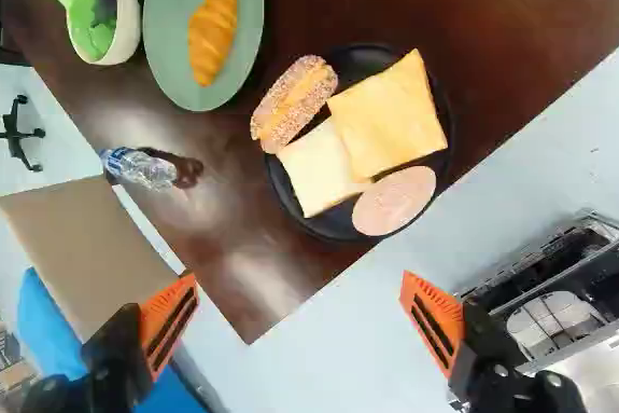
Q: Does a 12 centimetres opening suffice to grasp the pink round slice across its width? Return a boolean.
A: True
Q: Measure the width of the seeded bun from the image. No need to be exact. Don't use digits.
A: Six centimetres
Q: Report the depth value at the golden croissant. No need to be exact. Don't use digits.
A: Thirty-seven centimetres
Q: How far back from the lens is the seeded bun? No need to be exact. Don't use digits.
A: Thirty-two centimetres
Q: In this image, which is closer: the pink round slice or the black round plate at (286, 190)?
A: The pink round slice
